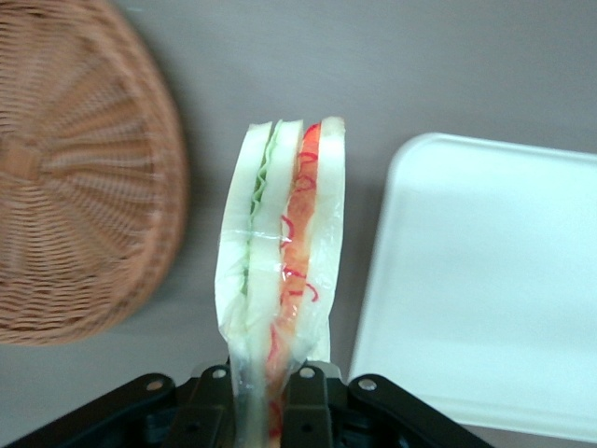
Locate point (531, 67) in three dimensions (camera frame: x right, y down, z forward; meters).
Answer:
(0.174, -0.122, 0.272)

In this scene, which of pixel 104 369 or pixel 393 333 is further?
pixel 104 369

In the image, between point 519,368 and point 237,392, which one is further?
point 519,368

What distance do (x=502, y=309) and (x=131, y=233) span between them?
0.334 metres

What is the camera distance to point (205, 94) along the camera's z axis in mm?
286

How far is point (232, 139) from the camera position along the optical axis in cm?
29.5

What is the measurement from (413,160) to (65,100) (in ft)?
0.910

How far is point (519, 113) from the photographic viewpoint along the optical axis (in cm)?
28.1

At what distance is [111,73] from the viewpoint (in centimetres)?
27.1

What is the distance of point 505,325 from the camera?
0.331 metres

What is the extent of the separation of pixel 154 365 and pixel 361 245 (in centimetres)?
23.8

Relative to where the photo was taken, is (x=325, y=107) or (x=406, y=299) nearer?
(x=325, y=107)

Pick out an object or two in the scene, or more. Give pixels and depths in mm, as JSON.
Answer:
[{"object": "tray", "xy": [486, 280], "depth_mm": 319}, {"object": "basket", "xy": [69, 188], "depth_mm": 297}, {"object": "sandwich", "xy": [285, 270], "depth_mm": 126}]

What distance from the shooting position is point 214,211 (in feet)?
1.023

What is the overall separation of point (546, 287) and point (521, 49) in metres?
0.199

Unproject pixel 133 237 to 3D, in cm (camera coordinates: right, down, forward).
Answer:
(-14.2, 0.7, 30.7)

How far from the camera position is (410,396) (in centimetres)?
10.4

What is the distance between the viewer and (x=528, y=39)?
0.876 feet
